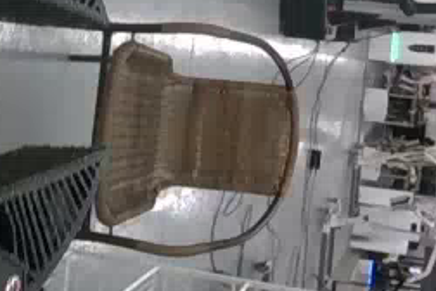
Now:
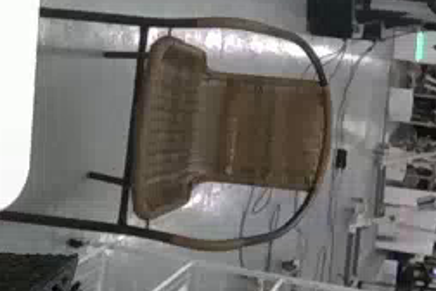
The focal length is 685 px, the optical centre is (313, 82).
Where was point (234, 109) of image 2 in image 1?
[200, 114]
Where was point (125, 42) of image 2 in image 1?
[91, 45]
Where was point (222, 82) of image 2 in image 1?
[187, 86]
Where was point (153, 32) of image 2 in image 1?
[116, 36]
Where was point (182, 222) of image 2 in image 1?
[151, 226]
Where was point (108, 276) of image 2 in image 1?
[72, 283]
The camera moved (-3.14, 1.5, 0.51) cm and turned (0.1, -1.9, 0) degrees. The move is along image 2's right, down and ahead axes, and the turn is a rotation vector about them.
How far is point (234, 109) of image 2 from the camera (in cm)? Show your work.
Same point in image 1: (200, 114)
Lens distortion: small
Corrected for the turn = (200, 114) rotated by (-0.1, 1.9, 0) degrees = (223, 115)
Shift in x = 223 - 234 = -11 px
Pixels from centre = 223 - 313 = -90 px
Depth = (focal length * move right - pixels from centre * move ahead) / shift = (685 * (-3.14) - (-90) * 0.51) / (-11) = (-2150.9 - (-45.9)) / (-11) = -2105 / (-11) = 191.4 cm
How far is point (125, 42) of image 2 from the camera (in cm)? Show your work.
Same point in image 1: (91, 45)
Lens distortion: small
Corrected for the turn = (91, 45) rotated by (-0.1, 1.9, 0) degrees = (116, 47)
Shift in x = 116 - 125 = -9 px, too small to triangulate
Estimated depth: about 223.6 cm
